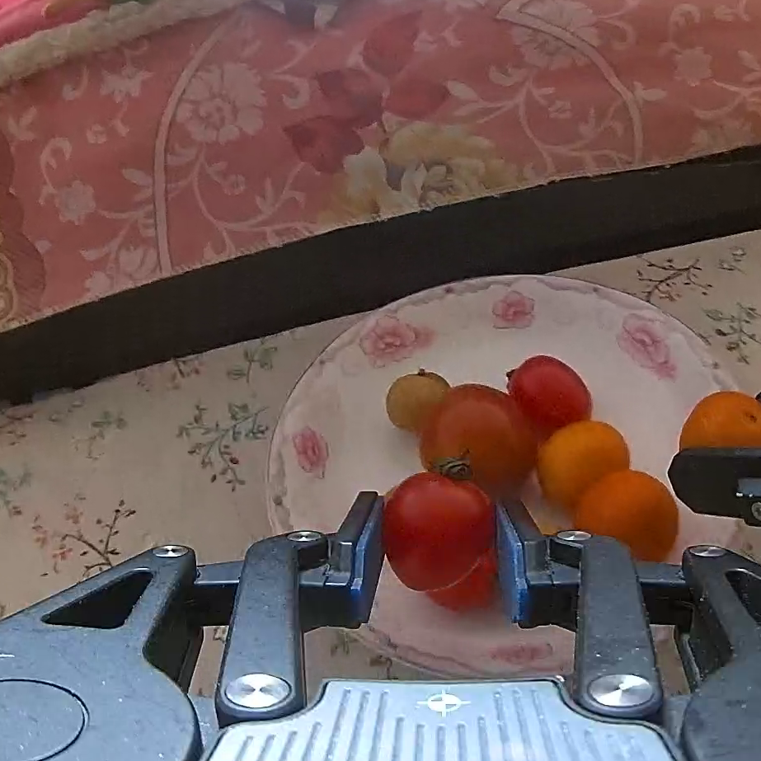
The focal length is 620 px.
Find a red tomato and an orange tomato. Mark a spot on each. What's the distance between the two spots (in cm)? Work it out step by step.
Red tomato: pixel (437, 525), depth ≈ 13.8 cm
Orange tomato: pixel (725, 418), depth ≈ 15.5 cm
Gap in the image plane ≈ 8.1 cm
Depth gap = 15.5 - 13.8 = 1.7 cm
Straight-line distance = √(gap in the image plane² + depth gap²) = √(8.1² + 1.7²) = 8.3 cm
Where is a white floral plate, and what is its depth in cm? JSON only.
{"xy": [643, 365], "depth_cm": 25.3}
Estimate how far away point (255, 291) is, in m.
0.30
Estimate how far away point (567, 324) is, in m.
0.27
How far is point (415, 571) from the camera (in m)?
0.14
